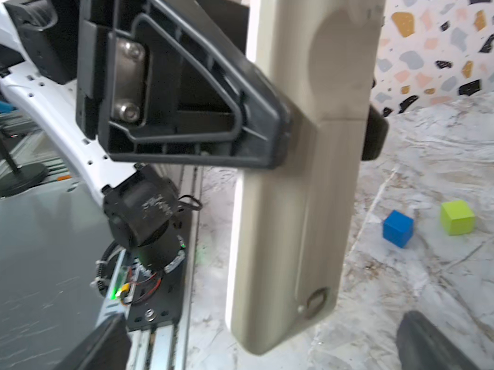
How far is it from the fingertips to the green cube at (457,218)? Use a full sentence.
The Euclidean distance from the gripper fingertips to the green cube at (457,218) is 41.0 centimeters.
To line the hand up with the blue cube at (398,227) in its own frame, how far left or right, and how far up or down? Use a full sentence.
To center the blue cube at (398,227) on the tool axis, the gripper moves 18.2 centimeters right and 19.1 centimeters down.
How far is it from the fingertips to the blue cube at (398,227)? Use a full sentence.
The Euclidean distance from the gripper fingertips to the blue cube at (398,227) is 37.6 centimeters.
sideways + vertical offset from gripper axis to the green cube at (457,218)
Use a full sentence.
The sideways and vertical offset from the gripper's axis to the green cube at (457,218) is 25.7 centimeters right and 17.6 centimeters down.
